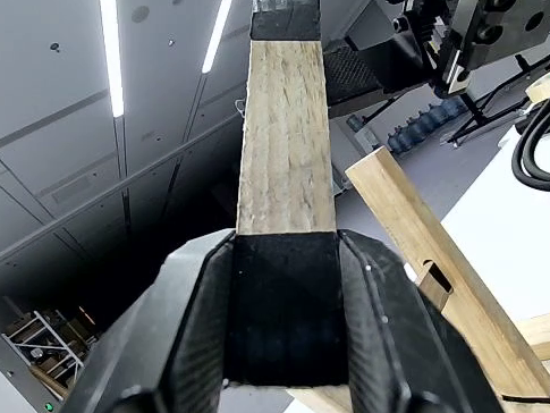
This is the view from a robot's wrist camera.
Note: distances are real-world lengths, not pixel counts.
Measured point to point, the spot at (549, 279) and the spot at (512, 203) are 23.6 cm apart.
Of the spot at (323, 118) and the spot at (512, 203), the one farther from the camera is the spot at (512, 203).
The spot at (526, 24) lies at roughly 14.0 cm from the camera.
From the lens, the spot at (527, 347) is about 23.5 cm away.
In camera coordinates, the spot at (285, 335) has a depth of 8.1 cm.
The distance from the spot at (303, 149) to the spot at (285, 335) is 5.7 cm.
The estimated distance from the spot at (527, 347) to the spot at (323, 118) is 24.4 cm.
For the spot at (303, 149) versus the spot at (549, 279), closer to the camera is the spot at (303, 149).
